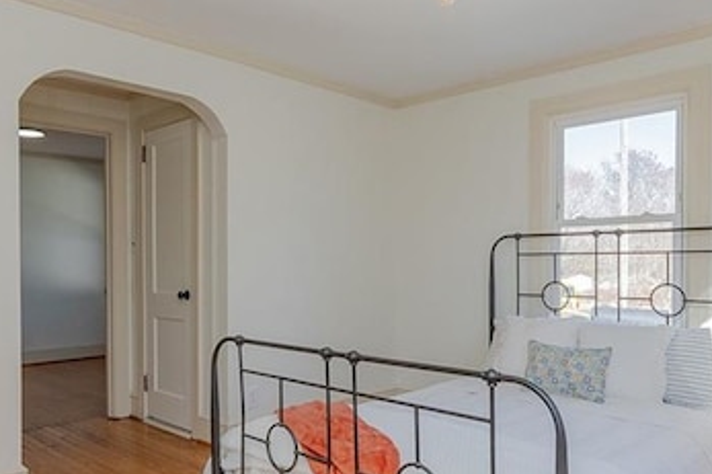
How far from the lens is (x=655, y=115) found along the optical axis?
12.5ft

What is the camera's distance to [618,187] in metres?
3.93

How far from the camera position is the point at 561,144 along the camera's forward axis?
4.17 meters

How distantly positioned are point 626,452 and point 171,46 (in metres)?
3.02

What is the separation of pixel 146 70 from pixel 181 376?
203 centimetres

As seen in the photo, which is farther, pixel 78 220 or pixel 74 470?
pixel 78 220

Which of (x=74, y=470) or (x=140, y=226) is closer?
(x=74, y=470)

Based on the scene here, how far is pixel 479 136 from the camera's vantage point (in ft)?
14.8

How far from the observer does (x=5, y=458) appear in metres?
2.79

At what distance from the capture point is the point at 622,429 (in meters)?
2.54

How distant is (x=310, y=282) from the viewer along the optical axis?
4.32 meters

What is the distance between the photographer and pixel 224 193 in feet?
12.6

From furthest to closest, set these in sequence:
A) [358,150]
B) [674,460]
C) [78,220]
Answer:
[78,220]
[358,150]
[674,460]

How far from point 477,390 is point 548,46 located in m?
2.07

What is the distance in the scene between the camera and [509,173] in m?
4.32

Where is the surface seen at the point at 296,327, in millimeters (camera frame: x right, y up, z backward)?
(-417, -621, -4210)

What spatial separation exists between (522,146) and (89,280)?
220 inches

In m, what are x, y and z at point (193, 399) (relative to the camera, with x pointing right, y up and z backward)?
(-1.09, -1.09, -4.06)

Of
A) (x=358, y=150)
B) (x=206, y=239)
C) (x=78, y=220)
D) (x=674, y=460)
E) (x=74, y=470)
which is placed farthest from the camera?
(x=78, y=220)

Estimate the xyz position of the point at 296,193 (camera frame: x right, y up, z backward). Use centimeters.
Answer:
(-42, 29, -426)

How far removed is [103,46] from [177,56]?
1.48 ft

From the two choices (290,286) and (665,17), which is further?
(290,286)

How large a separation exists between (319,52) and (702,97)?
216cm
